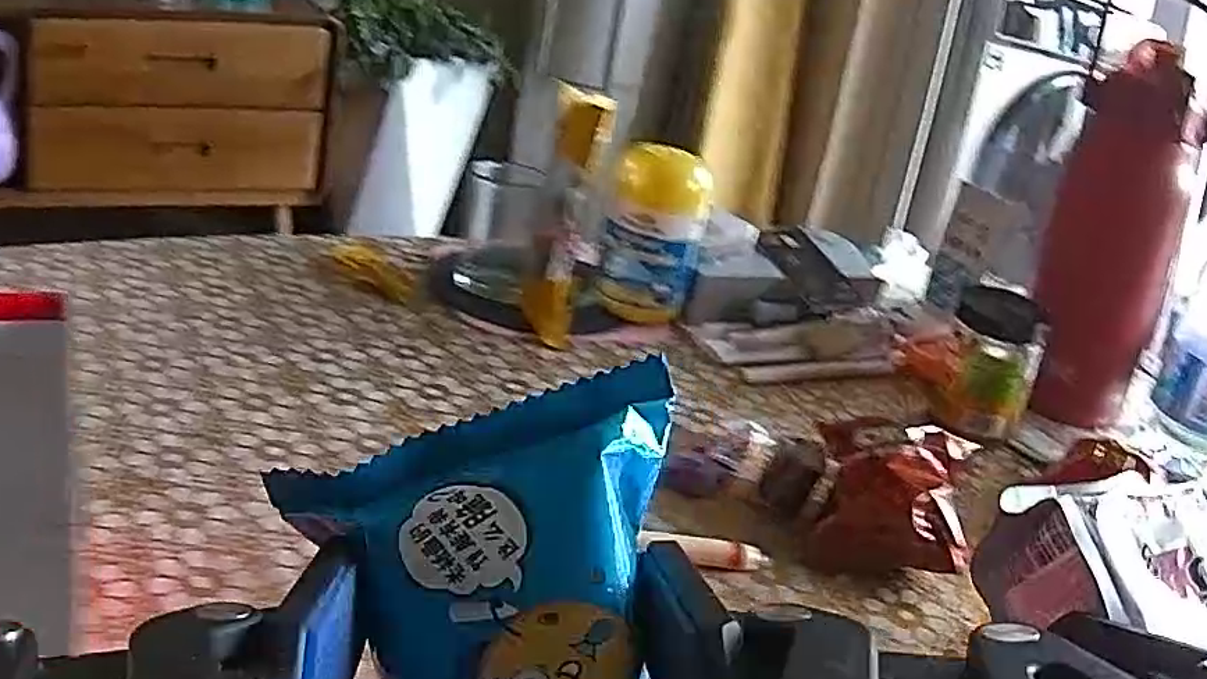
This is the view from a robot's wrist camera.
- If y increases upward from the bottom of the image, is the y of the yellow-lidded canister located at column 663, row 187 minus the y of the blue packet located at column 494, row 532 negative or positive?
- positive
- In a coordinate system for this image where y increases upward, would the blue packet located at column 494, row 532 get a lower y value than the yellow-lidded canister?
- yes
